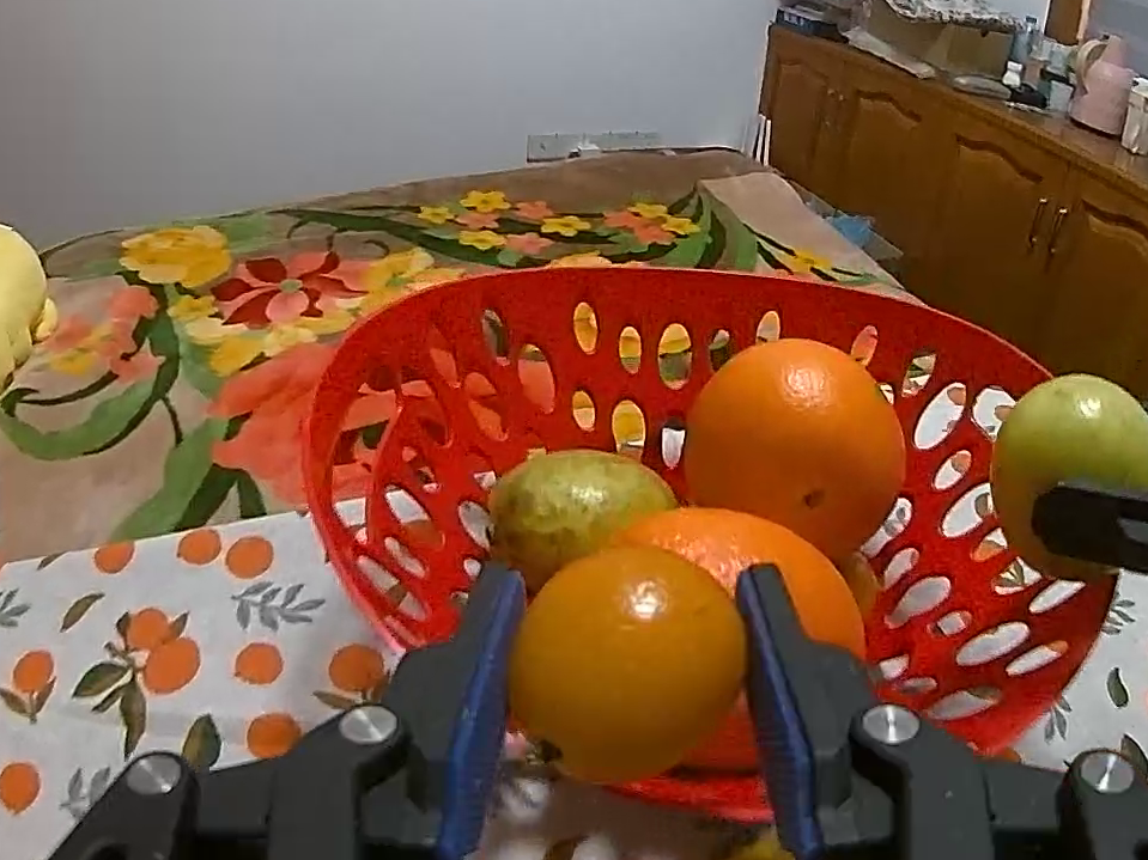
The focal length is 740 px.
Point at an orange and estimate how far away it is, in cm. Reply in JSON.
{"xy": [796, 438], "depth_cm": 22.9}
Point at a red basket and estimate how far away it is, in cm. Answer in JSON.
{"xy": [471, 363], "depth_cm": 26.9}
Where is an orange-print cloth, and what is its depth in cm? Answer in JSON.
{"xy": [52, 665], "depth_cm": 20.2}
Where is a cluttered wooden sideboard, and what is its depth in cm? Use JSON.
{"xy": [1022, 223], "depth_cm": 141.3}
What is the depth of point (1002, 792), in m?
0.07
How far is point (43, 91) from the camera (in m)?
1.34
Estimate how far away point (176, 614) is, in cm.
23.7
